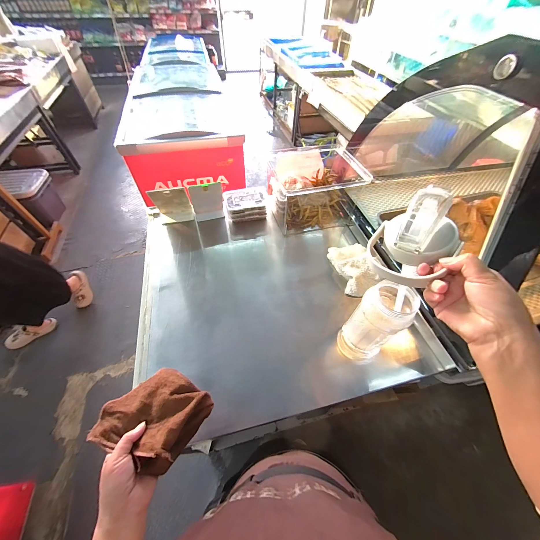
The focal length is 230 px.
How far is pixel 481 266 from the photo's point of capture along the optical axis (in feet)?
0.830

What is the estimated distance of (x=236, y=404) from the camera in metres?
0.543

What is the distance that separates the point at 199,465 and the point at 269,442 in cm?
38.5

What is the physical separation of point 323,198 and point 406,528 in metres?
1.744

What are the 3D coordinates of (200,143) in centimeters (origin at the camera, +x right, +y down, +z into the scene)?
(-50.4, -91.3, 167.2)

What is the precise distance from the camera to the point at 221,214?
0.925m

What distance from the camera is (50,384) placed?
56.03 inches

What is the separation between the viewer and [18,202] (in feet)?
6.425

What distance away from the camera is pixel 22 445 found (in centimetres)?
121.9

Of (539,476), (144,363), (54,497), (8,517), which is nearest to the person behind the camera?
(539,476)

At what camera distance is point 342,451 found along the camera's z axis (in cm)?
143.8

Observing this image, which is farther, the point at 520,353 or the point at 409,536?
the point at 409,536

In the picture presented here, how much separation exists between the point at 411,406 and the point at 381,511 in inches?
23.95

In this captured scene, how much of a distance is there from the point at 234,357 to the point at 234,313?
12.0 cm

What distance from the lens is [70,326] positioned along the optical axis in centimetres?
161.7

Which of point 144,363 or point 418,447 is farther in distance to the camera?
point 418,447

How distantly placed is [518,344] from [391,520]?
1.703 metres

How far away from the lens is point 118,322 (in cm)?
168.2

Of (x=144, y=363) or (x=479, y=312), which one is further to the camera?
(x=144, y=363)

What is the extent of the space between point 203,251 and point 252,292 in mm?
251

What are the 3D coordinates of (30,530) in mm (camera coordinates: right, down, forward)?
(-1043, 1135, 1008)

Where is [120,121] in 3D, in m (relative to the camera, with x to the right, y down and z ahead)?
(-1.156, -1.150, 1.790)

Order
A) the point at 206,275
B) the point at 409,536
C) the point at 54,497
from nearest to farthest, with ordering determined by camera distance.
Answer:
the point at 206,275
the point at 54,497
the point at 409,536
